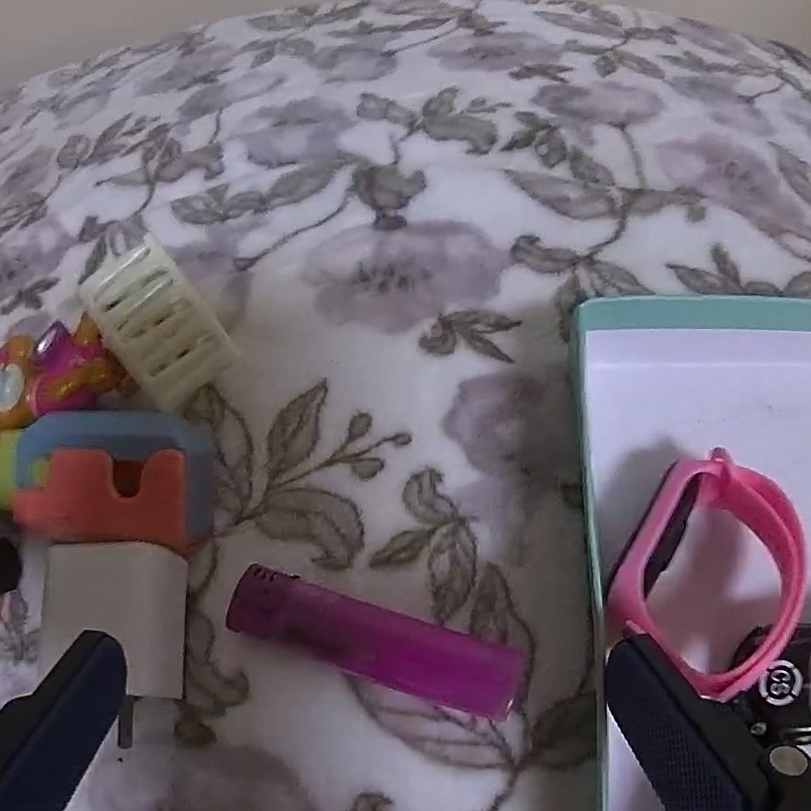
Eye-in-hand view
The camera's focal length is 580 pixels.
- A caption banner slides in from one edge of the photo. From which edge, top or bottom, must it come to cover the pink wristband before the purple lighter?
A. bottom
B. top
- B
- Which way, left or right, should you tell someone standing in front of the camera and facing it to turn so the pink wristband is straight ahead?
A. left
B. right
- A
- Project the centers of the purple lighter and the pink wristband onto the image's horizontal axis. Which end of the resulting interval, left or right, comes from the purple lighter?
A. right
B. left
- B
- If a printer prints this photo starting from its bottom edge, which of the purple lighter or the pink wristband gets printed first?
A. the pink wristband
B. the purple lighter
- B
